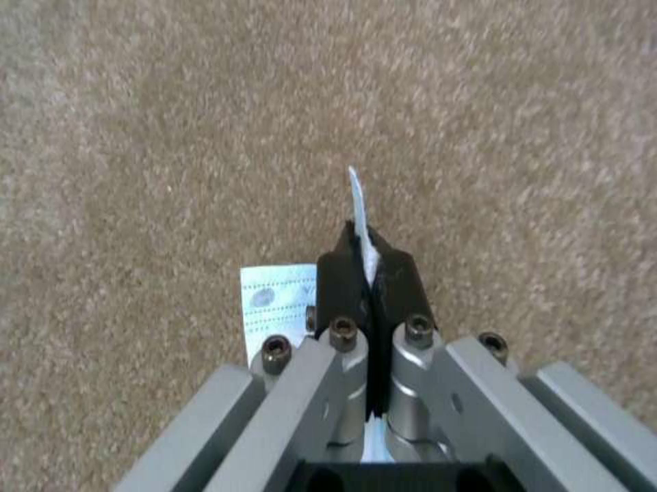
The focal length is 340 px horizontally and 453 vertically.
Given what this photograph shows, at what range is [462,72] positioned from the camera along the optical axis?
16.4 cm

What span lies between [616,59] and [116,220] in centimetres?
24.8

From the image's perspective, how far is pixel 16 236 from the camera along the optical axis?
0.514ft

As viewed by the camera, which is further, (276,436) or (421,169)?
(421,169)

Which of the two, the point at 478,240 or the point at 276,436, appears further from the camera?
the point at 478,240

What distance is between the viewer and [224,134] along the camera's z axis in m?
0.16

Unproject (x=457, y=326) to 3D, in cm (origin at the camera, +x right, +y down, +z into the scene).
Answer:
(5.4, 2.4, 14.3)

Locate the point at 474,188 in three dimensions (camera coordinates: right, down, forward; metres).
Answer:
(0.066, -0.022, 0.154)

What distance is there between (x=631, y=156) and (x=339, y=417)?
0.539 ft

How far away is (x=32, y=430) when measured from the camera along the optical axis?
141mm

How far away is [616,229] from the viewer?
14.8 centimetres

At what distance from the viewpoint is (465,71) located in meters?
0.16

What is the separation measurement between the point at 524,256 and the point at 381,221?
6.4 centimetres

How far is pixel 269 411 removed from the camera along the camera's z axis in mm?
66

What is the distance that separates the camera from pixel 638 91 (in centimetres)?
15.8

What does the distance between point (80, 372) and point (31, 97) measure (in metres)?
0.11

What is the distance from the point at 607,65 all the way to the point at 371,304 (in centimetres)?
15.5

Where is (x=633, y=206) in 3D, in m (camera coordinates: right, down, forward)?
(0.136, -0.016, 0.149)

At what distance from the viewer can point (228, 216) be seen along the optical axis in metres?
0.15

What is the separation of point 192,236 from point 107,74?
0.275 ft
